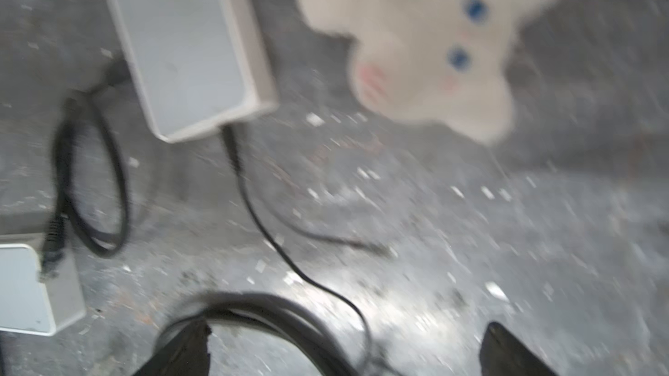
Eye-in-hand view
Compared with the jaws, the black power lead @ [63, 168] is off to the left.
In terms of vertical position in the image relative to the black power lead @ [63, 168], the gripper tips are further down.
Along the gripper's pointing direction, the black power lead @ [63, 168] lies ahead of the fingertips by 5.6 inches.
